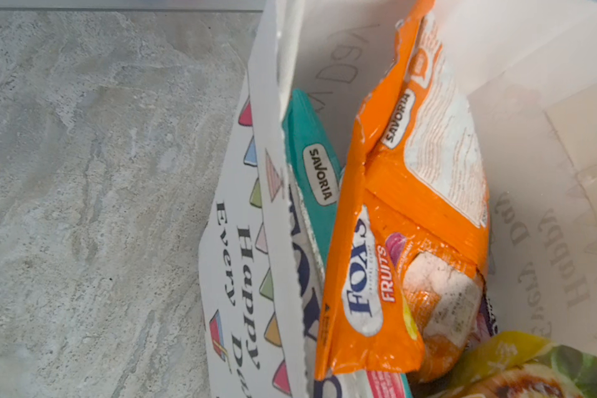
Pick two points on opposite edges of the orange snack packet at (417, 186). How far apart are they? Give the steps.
True size ≈ 11.7 cm
Opposite edges: (389, 370), (440, 43)
Size in pixels = √((440 - 389)² + (370 - 43)²) = 331 px
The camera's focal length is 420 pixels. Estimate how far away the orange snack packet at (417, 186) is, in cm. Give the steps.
Depth = focal length × true size / size in pixels = 420 × 11.7 / 331 = 14.8 cm
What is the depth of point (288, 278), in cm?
10.1
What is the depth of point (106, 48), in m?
0.378
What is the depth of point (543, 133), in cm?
22.2
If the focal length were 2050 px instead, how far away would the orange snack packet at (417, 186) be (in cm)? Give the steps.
Depth = focal length × true size / size in pixels = 2050 × 11.7 / 331 = 72.5 cm
